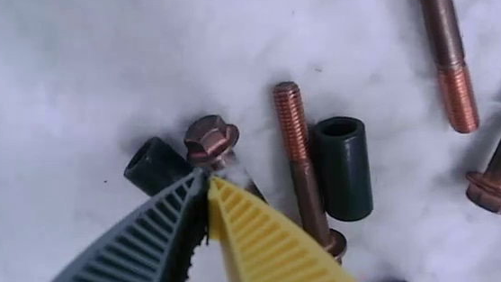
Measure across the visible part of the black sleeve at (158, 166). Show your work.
Actual size ≈ 1.7 cm
Opposite edges: (139, 188), (174, 150)
Apparent size = √((174 - 139)² + (188 - 150)²) = 52 px
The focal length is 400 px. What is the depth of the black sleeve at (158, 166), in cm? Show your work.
Distance from the camera = focal length × actual size / apparent size = 400 × 1.7 / 52 = 13.1 cm
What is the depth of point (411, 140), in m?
0.15
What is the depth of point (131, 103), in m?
0.14
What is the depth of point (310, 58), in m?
0.14
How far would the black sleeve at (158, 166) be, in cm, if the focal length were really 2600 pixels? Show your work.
Distance from the camera = focal length × actual size / apparent size = 2600 × 1.7 / 52 = 85.0 cm
